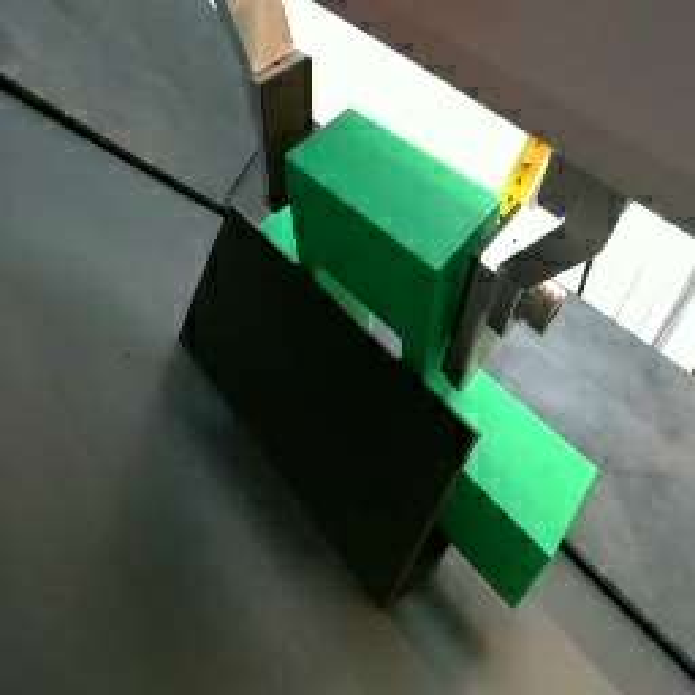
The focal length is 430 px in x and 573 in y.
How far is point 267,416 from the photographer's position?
0.510ft

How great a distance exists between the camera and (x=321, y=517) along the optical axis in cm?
14.0

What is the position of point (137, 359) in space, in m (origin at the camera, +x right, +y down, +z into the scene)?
(-0.071, 0.002, 0.149)

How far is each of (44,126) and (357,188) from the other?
0.291m

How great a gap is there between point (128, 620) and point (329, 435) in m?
0.075

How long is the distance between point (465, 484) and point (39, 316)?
144 mm

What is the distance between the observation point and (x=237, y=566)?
10.5 cm

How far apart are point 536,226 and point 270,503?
102 millimetres

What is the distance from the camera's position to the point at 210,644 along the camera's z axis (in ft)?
0.276

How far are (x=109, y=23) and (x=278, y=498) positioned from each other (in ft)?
1.377

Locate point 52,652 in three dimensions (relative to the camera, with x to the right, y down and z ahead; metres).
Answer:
(-0.045, 0.036, 0.067)

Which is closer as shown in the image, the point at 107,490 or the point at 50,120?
the point at 107,490

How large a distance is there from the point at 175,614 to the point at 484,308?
4.35 inches

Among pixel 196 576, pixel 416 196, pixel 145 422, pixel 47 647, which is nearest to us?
pixel 47 647

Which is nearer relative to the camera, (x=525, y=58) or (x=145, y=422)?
(x=525, y=58)

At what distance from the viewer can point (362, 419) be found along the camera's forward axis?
5.35 inches

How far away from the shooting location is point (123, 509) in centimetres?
9.6

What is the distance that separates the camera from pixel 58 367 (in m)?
0.119

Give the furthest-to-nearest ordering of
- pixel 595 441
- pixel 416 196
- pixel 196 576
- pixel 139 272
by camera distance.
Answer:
pixel 595 441 > pixel 139 272 > pixel 416 196 > pixel 196 576

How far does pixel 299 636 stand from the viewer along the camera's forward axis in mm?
100

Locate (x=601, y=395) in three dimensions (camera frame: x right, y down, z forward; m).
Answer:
(0.228, 0.029, 0.367)

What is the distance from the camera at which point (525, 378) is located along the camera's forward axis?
14.86 inches

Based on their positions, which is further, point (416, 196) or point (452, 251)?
point (416, 196)
